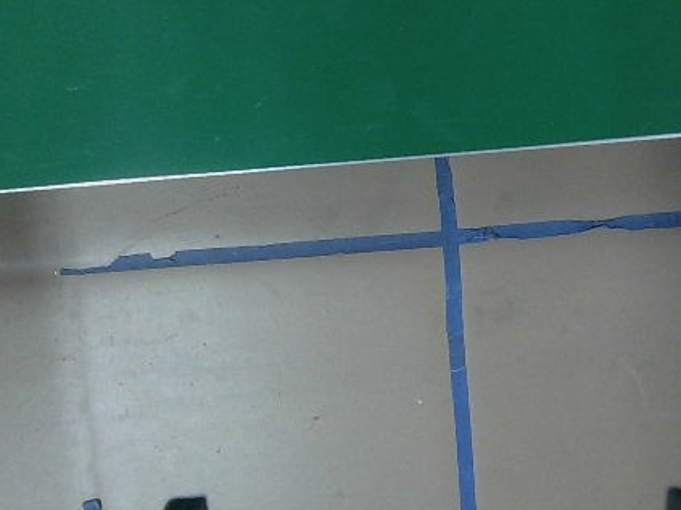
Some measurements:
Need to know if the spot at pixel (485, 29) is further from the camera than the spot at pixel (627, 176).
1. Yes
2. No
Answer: 2
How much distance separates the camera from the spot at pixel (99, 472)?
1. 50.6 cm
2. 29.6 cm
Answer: 1
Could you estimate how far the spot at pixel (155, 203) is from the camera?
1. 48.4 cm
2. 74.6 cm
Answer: 1
